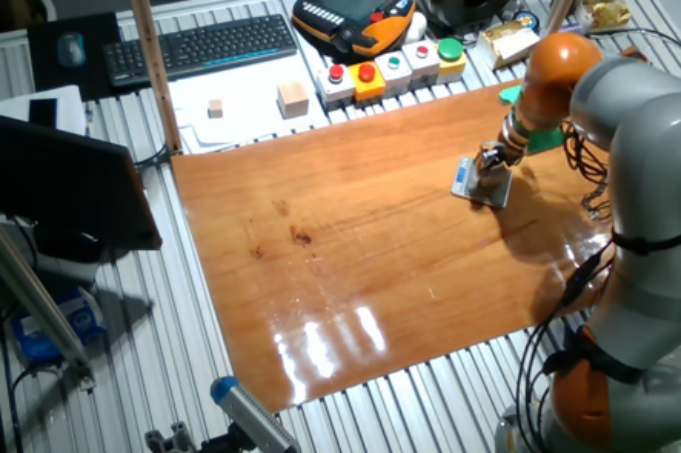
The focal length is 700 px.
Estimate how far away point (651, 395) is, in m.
0.96
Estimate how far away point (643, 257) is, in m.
0.88
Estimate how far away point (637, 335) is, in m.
0.92
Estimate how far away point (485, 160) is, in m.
1.44
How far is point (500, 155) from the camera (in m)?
1.45
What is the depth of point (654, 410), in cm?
95.7
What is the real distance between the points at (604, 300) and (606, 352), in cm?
7.3
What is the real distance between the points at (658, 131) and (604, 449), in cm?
45.0
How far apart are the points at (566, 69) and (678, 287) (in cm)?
43.3
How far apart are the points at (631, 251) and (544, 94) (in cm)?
39.0
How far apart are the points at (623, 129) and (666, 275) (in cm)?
19.2
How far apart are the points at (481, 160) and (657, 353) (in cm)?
64.4
